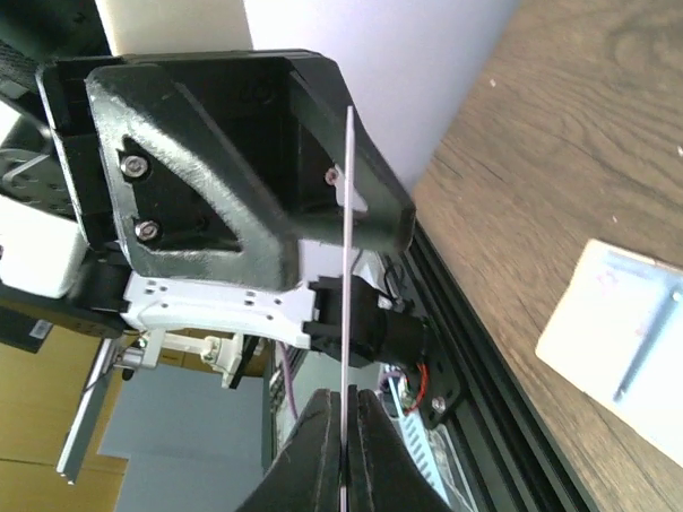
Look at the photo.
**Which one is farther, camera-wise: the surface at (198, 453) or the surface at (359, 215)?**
The surface at (198, 453) is further away.

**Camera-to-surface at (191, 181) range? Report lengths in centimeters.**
That's 11.6 centimetres.

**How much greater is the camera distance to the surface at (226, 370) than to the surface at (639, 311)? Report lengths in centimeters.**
Approximately 116.7 centimetres.

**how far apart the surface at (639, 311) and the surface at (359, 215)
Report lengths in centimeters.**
My estimate is 25.3 centimetres.

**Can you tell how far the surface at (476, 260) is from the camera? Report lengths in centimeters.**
The depth is 49.0 centimetres.

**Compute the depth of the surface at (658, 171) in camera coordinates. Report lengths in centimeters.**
I'd estimate 32.2 centimetres.

